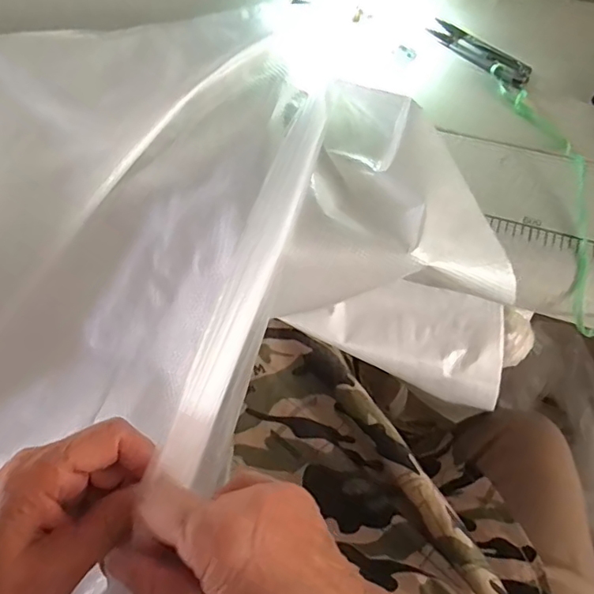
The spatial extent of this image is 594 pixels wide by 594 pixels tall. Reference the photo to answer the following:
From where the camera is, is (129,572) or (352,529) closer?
(129,572)

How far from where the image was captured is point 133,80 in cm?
36.9

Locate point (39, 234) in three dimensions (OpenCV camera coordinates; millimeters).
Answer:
(-187, -45, 377)

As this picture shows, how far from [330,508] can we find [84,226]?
0.288m

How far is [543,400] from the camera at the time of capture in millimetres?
886

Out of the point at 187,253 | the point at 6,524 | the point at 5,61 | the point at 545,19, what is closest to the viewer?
the point at 6,524

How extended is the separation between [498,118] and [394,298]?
7.20 inches

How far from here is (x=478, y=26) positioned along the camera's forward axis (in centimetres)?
42.8

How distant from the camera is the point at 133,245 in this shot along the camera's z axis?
1.197ft

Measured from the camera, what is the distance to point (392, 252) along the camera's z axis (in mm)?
316

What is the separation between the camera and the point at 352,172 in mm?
340

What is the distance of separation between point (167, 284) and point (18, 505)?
0.551 ft

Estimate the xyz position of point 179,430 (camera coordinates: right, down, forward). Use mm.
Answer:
(-57, 66, 254)

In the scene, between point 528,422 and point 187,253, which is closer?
point 187,253

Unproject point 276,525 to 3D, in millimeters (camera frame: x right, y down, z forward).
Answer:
(-8, 93, 211)

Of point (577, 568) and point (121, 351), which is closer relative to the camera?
point (121, 351)

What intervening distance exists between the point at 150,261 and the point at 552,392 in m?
0.783

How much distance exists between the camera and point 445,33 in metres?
0.425

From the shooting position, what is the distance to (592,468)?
75.9cm

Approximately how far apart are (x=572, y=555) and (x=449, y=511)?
0.119 m

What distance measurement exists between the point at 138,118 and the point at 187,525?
276 millimetres

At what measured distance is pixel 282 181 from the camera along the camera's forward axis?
32.9 centimetres

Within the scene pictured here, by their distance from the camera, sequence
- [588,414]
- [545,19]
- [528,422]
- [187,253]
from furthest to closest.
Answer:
[588,414] > [528,422] > [545,19] > [187,253]
